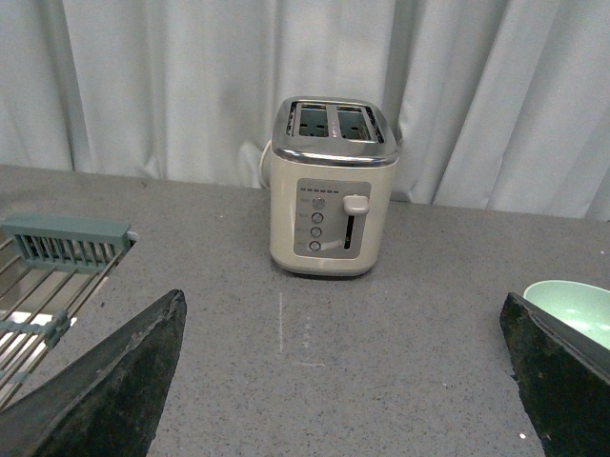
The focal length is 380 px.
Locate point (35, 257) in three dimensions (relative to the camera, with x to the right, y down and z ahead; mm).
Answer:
(-440, 38, 617)

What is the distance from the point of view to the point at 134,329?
0.08m

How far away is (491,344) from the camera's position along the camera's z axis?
1.445ft

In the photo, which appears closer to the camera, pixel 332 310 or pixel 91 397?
pixel 91 397

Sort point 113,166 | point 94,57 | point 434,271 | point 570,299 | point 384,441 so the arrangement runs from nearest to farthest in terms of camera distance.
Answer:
point 384,441, point 570,299, point 434,271, point 94,57, point 113,166

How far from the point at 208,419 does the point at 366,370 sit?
0.538 ft

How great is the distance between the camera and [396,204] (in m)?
0.73

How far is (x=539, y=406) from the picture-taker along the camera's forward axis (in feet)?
0.27

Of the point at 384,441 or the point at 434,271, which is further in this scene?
the point at 434,271

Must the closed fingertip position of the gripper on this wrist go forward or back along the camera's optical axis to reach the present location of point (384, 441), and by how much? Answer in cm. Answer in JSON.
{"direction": "forward", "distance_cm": 23.3}

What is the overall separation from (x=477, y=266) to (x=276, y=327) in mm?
327

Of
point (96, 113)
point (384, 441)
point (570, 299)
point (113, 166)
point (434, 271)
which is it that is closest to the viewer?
point (384, 441)

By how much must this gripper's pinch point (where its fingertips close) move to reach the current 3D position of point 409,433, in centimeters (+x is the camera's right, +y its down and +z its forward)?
(8.5, 16.3, 24.1)

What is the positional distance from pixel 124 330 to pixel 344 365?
353mm

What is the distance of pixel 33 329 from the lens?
0.47m

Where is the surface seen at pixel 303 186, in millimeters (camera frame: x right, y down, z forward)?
(-1, -54, 430)

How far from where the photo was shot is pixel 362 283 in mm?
520

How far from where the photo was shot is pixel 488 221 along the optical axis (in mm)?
691

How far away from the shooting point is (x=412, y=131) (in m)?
0.62

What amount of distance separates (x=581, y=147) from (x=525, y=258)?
21.7 centimetres

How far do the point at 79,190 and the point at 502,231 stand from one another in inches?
30.38

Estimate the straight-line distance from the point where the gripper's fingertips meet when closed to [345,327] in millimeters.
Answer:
360

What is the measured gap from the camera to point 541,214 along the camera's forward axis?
28.51 inches

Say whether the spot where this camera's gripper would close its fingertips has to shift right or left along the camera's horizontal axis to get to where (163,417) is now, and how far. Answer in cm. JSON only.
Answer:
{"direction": "left", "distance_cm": 13.8}

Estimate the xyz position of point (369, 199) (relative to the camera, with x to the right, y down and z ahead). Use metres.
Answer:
(0.074, -0.040, 0.435)

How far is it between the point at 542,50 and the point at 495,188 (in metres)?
0.23

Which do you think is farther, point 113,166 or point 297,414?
point 113,166
